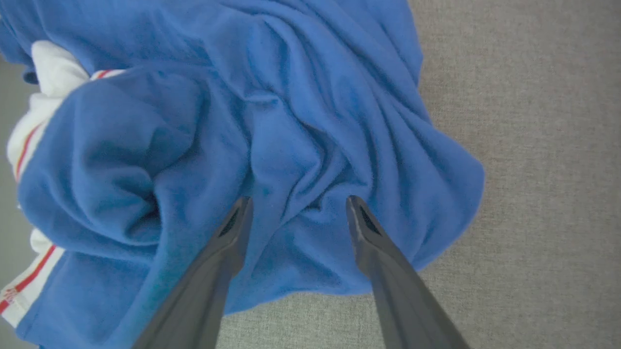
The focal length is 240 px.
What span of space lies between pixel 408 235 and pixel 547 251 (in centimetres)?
9.3

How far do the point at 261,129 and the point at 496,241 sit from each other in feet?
0.496

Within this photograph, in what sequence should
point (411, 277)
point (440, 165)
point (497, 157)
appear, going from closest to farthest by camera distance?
point (411, 277) → point (440, 165) → point (497, 157)

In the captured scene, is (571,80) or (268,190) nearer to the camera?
(268,190)

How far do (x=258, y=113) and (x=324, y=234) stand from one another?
78mm

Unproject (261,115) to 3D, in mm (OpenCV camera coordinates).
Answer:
(-27, -30, 137)

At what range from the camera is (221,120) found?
139 mm

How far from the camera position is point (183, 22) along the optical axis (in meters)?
0.136

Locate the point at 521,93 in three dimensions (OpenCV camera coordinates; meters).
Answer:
(0.140, -0.049, 0.153)

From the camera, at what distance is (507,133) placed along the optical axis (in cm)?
14.8

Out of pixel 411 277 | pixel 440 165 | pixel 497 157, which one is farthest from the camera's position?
pixel 497 157

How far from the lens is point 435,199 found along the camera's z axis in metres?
0.121

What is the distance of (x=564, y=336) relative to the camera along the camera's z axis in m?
0.129

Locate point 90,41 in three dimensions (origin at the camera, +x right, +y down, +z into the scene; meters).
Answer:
(-0.144, -0.084, 0.153)

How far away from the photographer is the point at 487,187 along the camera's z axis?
0.143 metres

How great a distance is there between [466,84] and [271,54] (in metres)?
0.127

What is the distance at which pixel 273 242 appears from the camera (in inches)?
5.33

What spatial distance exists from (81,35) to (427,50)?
232 millimetres

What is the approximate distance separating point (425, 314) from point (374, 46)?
0.419ft

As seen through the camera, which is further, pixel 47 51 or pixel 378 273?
pixel 47 51

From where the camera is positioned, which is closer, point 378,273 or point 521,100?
point 378,273

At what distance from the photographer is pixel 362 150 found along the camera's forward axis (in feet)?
0.407

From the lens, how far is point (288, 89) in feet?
0.442
